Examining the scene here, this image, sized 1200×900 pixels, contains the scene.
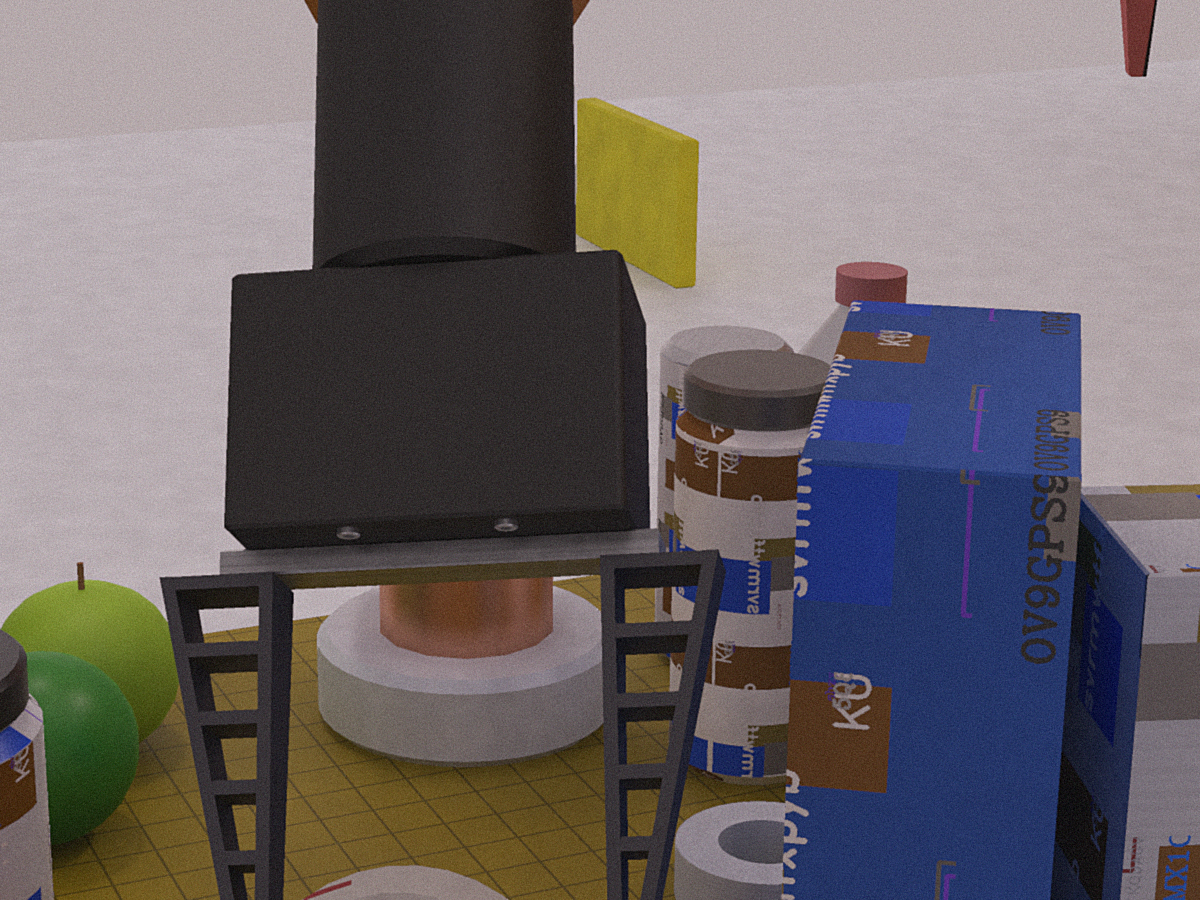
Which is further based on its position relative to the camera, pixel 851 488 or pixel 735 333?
pixel 735 333

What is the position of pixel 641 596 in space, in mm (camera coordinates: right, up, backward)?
(18, -64, -1114)

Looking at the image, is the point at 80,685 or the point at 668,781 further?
the point at 80,685

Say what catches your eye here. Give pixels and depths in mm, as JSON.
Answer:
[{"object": "ball", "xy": [82, 742], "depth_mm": 853}]

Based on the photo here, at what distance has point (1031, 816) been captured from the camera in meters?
0.622

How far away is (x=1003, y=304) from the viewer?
13.678 ft

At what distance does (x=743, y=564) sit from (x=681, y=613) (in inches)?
1.44

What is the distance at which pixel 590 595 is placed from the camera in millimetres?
1114

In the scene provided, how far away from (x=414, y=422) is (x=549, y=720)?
1.379ft

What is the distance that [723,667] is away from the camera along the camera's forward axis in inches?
36.13

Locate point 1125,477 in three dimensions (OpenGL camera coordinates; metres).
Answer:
(0.687, -0.036, -3.339)

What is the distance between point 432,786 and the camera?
93.2 centimetres

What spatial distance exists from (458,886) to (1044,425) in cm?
21.6

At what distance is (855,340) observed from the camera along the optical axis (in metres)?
0.704

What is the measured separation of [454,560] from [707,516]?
1.186 feet

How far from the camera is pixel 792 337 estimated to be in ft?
13.001

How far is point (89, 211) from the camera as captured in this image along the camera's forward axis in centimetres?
472.0

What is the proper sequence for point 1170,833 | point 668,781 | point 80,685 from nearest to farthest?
point 668,781 → point 1170,833 → point 80,685
